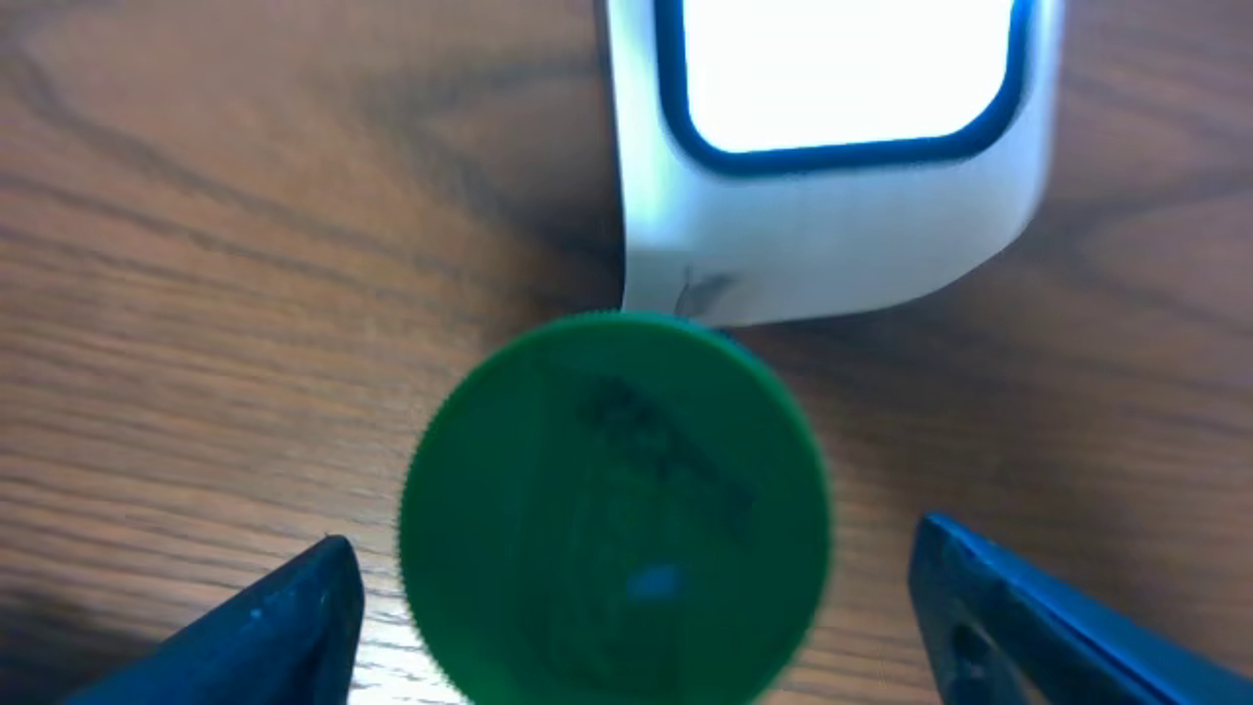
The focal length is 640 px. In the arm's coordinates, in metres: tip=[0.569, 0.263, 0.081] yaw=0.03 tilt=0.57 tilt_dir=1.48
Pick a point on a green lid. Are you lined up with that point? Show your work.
Green lid: at (615, 531)
Where the gripper would land: (619, 581)
Offset right in the picture ≈ -0.001 m
Offset up in the picture ≈ 0.007 m
Picture right, in the arm's axes = (cos(yaw), sin(yaw)) = (cos(0.03), sin(0.03)) = (1.000, 0.030)
Picture up, in the arm's axes = (-sin(yaw), cos(yaw)) = (-0.030, 1.000)
Move = offset right · picture right + offset up · picture up = -0.001 · (1.000, 0.030) + 0.007 · (-0.030, 1.000) = (-0.001, 0.007) m
Goal = tip + move = (0.569, 0.263) + (-0.001, 0.007) = (0.568, 0.270) m
Distance to move = √((-0.001)² + 0.007²) = 0.007 m
Lined up (within 0.02 m)? 0.007 < 0.02, so yes
